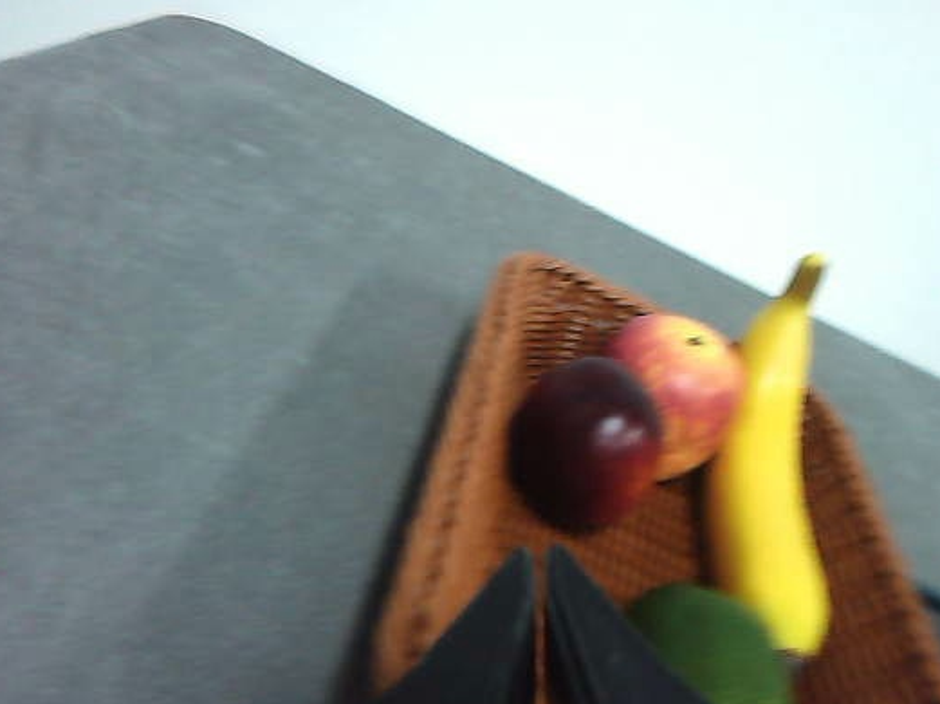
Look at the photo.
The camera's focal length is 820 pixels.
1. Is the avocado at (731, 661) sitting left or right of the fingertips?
The answer is right.
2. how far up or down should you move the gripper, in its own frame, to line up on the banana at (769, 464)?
For the arm to point straight at the banana at (769, 464), its up/down shift in the gripper's frame is 9.5 centimetres down.
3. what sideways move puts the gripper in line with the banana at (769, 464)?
That's 10.1 centimetres to the right.
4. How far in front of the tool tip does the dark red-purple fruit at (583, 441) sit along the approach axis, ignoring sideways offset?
The dark red-purple fruit at (583, 441): 17.5 centimetres.
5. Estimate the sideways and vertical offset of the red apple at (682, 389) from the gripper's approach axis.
To center the red apple at (682, 389) on the tool axis, the gripper moves 6.1 centimetres to the right and 5.9 centimetres down.
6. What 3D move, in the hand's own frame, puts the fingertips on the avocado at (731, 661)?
Using the gripper's own axes, the move from the fingertips to the avocado at (731, 661) is 5.4 centimetres to the right, 9.1 centimetres down and 9.0 centimetres forward.
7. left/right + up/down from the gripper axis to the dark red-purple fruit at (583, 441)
Aligning the claw with the dark red-purple fruit at (583, 441) in the gripper frame takes 1.5 centimetres to the right and 6.0 centimetres down.
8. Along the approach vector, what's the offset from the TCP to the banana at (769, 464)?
22.4 centimetres ahead.
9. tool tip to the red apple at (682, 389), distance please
Distance is 24.0 centimetres.
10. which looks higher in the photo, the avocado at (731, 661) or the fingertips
In the photo, the fingertips appear higher than the avocado at (731, 661).
